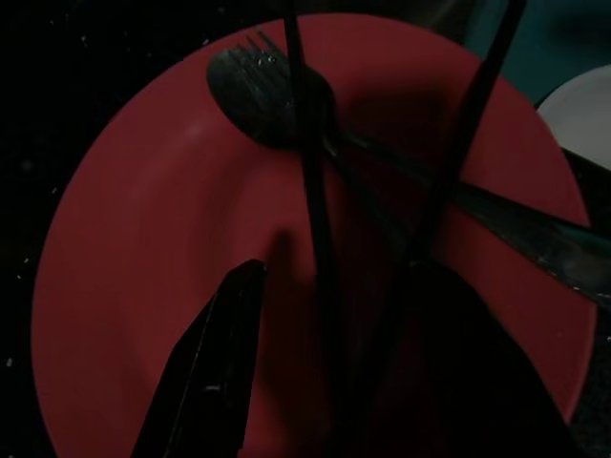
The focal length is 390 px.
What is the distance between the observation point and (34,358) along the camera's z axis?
148 millimetres

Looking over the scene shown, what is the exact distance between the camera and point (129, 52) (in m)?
0.238

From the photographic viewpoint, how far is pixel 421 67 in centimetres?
15.4

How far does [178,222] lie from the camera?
0.177 m

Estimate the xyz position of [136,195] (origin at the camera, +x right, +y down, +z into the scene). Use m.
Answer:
(-0.080, -0.015, 0.181)

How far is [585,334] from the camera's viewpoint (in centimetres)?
10.3

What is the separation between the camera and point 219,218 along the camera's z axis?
0.563ft

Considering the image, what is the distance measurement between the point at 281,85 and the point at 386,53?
0.047 meters

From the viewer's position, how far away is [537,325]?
0.111 metres

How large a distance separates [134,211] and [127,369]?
0.230 ft

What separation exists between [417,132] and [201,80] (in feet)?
0.340

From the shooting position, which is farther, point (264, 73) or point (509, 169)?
point (264, 73)

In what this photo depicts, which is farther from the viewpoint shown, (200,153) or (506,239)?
(200,153)

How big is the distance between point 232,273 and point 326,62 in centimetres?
11.4

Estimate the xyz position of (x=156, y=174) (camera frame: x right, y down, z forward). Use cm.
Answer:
(-7.2, -2.5, 18.4)

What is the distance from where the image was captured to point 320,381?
0.132 m

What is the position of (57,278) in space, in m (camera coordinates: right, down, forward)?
(-0.105, 0.022, 0.162)

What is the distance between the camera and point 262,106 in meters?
0.172

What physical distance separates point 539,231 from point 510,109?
1.79 inches

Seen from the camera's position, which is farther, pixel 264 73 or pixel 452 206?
pixel 264 73

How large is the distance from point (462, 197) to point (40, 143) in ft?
0.780
